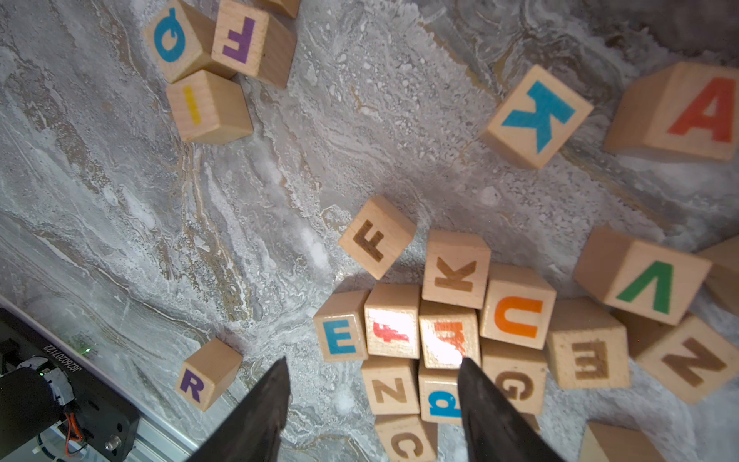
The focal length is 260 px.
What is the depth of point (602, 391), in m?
0.15
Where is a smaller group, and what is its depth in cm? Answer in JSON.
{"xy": [486, 312], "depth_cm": 12.9}
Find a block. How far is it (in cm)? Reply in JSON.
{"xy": [640, 276], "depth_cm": 11.1}
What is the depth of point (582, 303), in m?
0.14
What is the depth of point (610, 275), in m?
0.12
